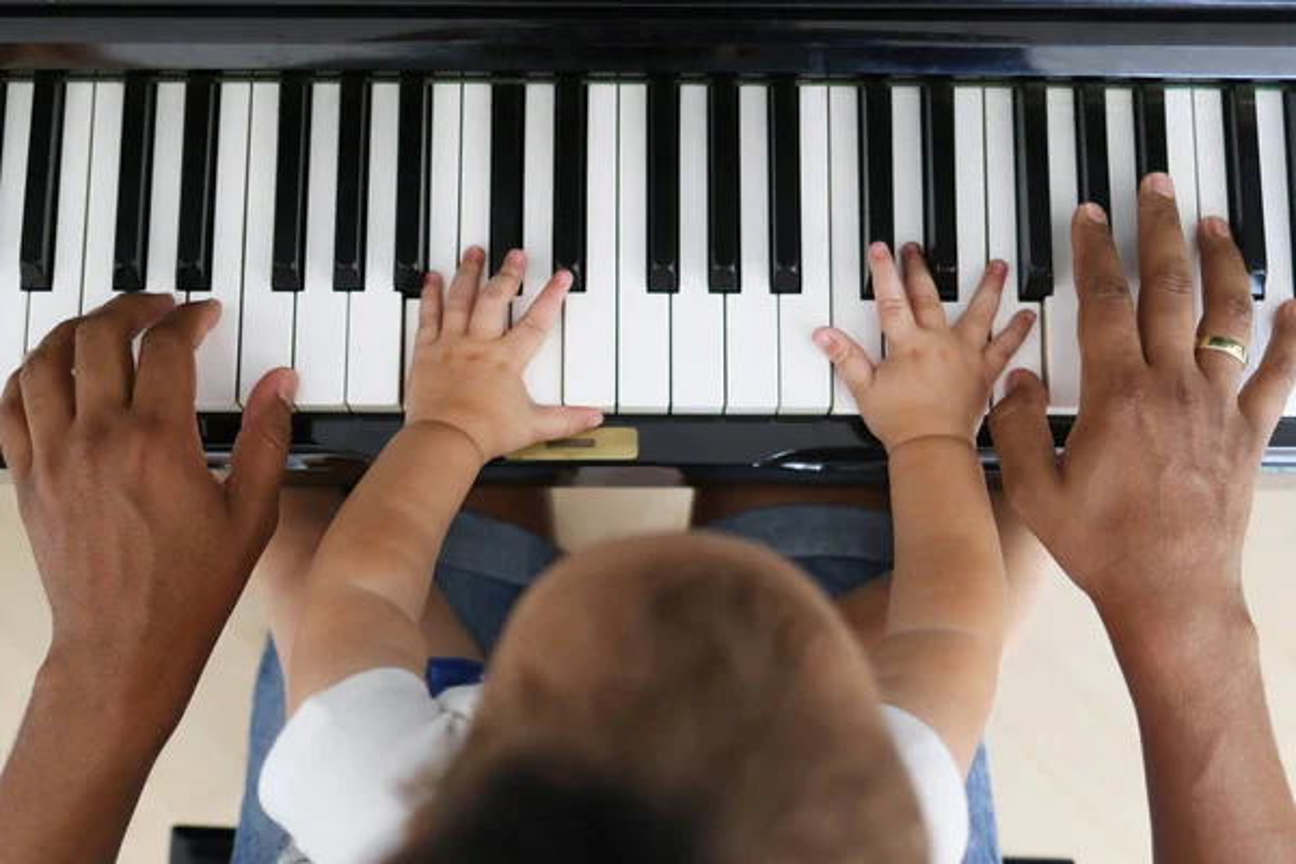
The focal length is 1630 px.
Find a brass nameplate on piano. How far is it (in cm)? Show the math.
Location: (584, 448)
Edge pixels: (506, 456), (638, 441)
Apparent span = √((638 - 506)² + (456 - 441)²) = 133 px
Physical span ≈ 6.0 cm
Distance from the camera = focal length · physical span / apparent span = 1630 · 6.0 / 133 = 73.5 cm
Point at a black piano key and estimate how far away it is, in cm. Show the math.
Location: (940, 189)
Edge pixels: (936, 85), (945, 301)
Apparent span = √((945 - 936)² + (301 - 85)²) = 216 px
Physical span ≈ 9.7 cm
Distance from the camera = focal length · physical span / apparent span = 1630 · 9.7 / 216 = 73.2 cm
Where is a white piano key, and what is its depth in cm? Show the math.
Location: (754, 271)
Edge pixels: (750, 413), (754, 85)
Apparent span = √((754 - 750)² + (413 - 85)²) = 328 px
Physical span ≈ 14.7 cm
Distance from the camera = focal length · physical span / apparent span = 1630 · 14.7 / 328 = 73.1 cm
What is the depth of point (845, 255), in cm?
73.3
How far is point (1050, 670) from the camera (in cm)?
93.4
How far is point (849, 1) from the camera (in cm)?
69.9
